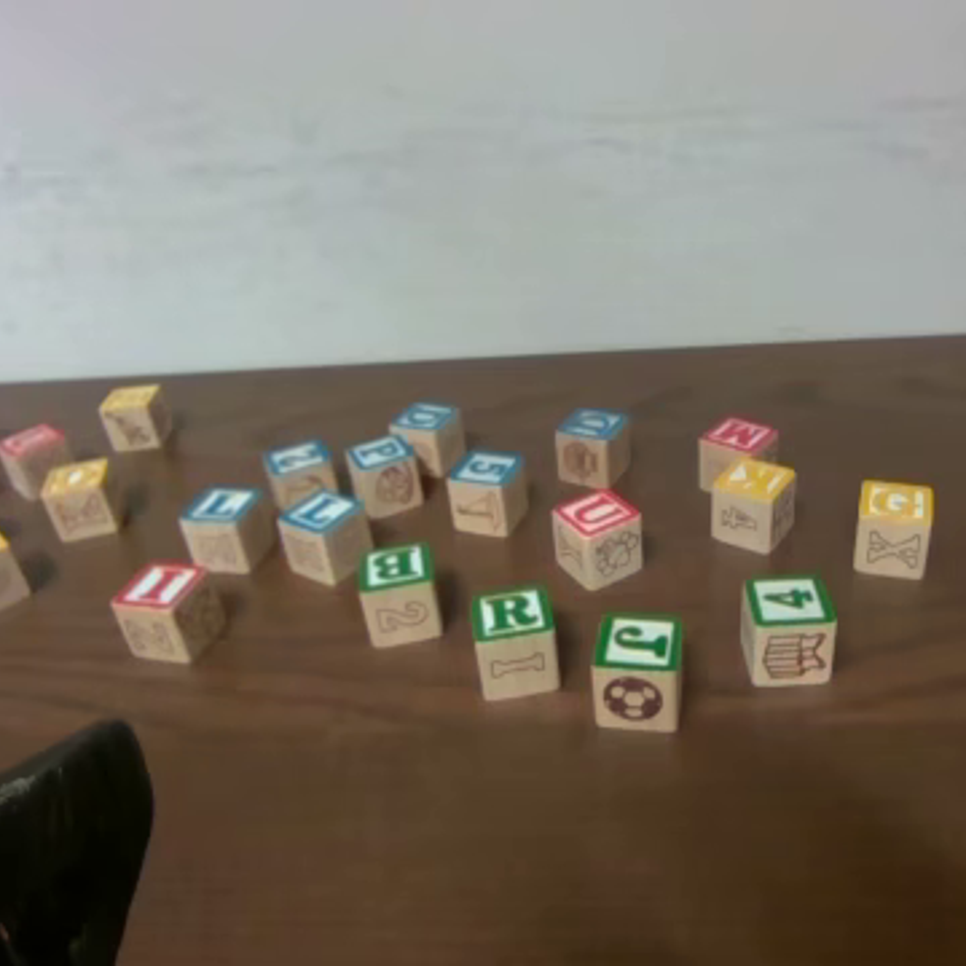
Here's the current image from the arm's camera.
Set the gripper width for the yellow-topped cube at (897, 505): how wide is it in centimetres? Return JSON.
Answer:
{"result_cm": 2.8}
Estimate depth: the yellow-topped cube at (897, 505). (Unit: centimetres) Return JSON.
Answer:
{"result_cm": 37.8}
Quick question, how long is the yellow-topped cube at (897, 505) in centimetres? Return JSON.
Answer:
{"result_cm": 4.0}
